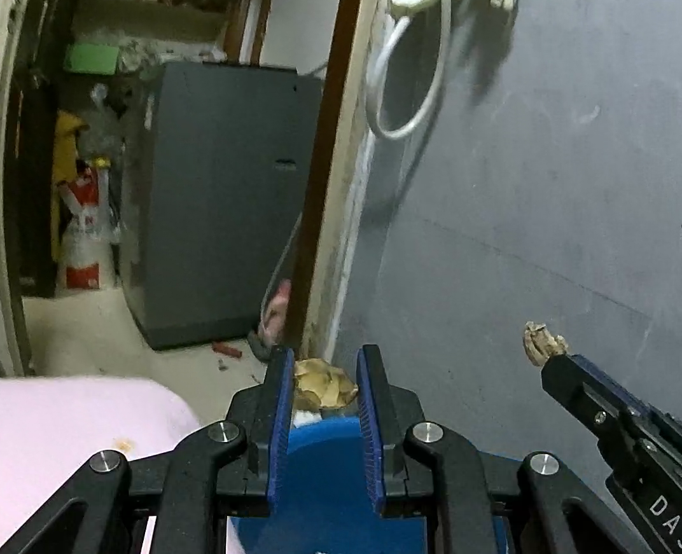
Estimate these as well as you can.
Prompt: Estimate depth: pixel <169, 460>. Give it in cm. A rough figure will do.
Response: around 7 cm

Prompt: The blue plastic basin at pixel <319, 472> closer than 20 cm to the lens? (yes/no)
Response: no

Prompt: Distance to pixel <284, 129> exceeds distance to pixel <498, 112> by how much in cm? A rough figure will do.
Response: around 44 cm

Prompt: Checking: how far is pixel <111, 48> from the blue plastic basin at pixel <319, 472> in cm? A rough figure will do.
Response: around 175 cm

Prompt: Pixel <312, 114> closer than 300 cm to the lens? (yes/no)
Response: yes

